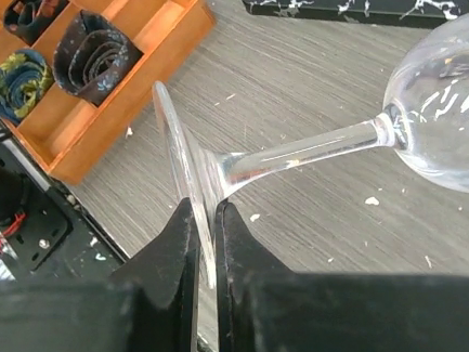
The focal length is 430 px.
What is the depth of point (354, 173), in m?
0.38
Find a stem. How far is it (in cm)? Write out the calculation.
Position in the image: (375, 132)
Edges: (228, 176), (392, 126)
Span in the image = sqrt((392 - 228)**2 + (176 - 126)**2) = 171 px
Actual span ~ 6.1 cm
Distance = focal length * actual span / span in the image = 430 * 6.1 / 171 = 15.3 cm
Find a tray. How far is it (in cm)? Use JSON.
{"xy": [48, 134], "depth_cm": 53.6}
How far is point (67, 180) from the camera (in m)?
0.49
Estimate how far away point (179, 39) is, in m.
0.48
